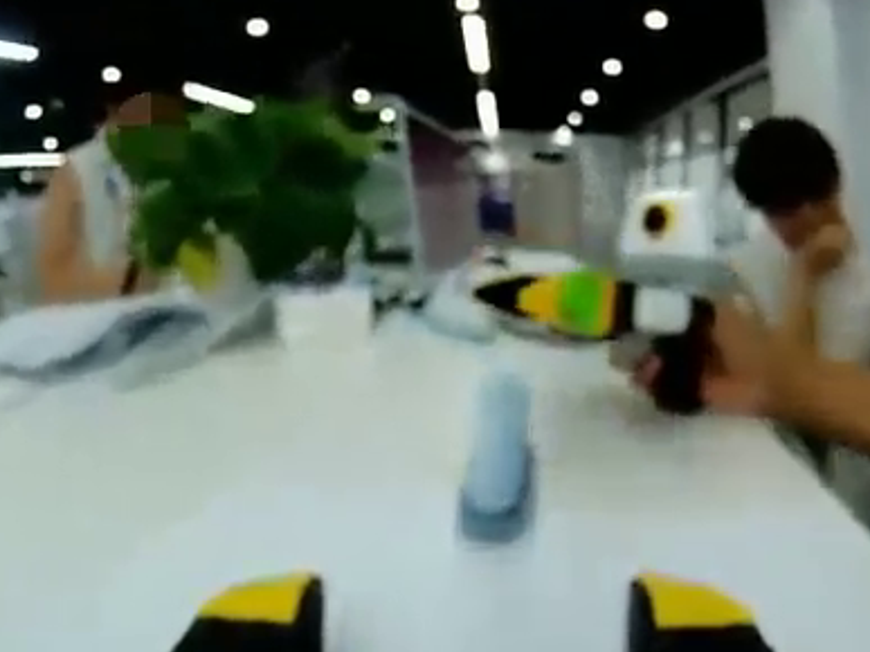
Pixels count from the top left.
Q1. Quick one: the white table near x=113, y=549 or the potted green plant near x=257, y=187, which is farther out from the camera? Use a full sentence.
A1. In this photo, of the potted green plant near x=257, y=187 and the white table near x=113, y=549, the more distant one is the potted green plant.

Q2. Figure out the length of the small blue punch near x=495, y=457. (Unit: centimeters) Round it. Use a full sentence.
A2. At full length, the small blue punch near x=495, y=457 measures close to 7 cm.

